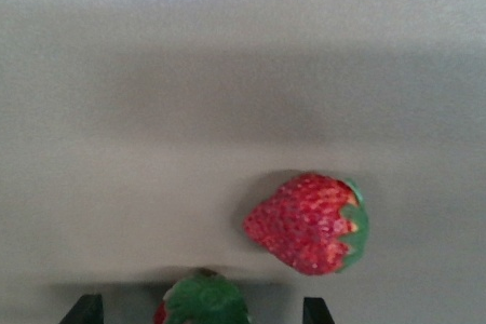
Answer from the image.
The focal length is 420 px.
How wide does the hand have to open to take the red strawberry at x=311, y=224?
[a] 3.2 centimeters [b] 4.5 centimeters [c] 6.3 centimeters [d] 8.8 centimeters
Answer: [a] 3.2 centimeters
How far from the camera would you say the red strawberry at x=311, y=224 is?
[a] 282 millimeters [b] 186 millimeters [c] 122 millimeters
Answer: [c] 122 millimeters
